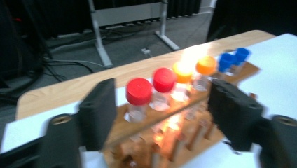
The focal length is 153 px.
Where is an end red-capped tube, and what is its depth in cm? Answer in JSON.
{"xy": [138, 91], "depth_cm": 11.5}
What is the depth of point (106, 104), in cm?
7.9
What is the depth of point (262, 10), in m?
1.081
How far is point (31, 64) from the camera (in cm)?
116.8
